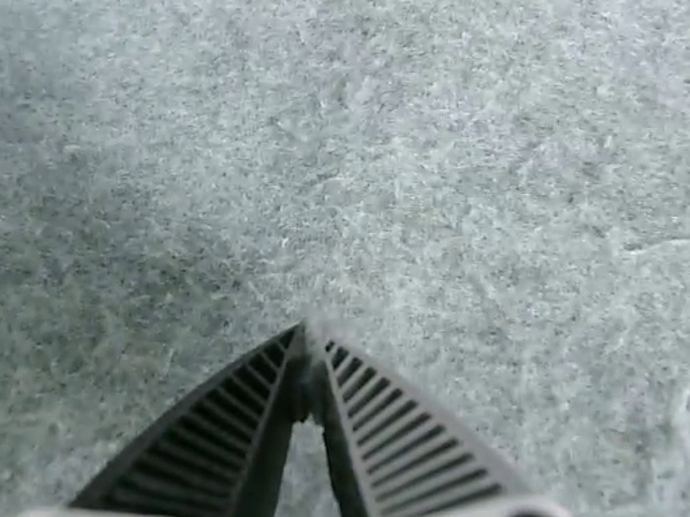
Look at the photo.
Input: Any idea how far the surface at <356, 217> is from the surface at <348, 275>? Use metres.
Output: 0.020
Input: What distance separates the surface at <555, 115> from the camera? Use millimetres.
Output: 216
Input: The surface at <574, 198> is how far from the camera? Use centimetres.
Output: 20.5
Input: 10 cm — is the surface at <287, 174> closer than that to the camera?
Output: Nope.
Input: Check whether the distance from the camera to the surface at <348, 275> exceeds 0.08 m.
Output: Yep.
